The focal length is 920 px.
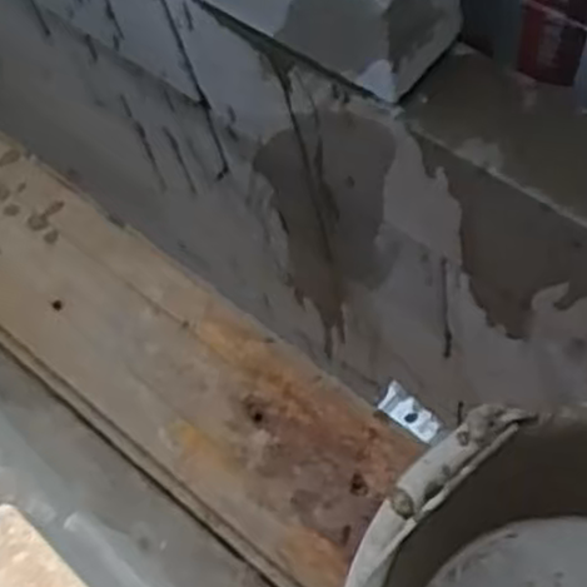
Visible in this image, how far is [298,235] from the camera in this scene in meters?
1.19

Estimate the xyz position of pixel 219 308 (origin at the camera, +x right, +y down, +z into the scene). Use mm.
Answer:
(-54, 10, 695)

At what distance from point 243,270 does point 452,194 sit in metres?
0.80

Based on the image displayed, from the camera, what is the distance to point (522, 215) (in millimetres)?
732

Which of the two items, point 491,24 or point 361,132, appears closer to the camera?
point 361,132

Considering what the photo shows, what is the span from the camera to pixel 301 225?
3.785ft

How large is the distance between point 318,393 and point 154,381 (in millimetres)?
119

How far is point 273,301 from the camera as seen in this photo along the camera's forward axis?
1596 mm

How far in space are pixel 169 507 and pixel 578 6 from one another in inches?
23.07

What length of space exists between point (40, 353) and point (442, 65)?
39.7cm

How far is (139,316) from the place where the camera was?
2.299 feet

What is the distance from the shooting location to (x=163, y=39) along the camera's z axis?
0.96 m

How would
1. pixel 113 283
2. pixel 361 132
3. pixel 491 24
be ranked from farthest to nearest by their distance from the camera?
pixel 491 24 → pixel 361 132 → pixel 113 283

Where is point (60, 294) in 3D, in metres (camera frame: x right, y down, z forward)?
(-0.176, -0.001, 0.724)

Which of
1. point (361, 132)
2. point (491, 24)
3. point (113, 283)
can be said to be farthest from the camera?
point (491, 24)

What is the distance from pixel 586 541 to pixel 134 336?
0.35m

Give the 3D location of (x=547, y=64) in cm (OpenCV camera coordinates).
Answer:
(26.1, -23.6, 91.0)

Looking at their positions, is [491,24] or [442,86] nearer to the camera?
[442,86]

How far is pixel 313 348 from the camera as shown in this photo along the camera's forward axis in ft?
5.27

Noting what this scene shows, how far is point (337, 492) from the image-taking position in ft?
2.04

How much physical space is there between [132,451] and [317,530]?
139mm

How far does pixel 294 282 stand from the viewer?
1.33 m
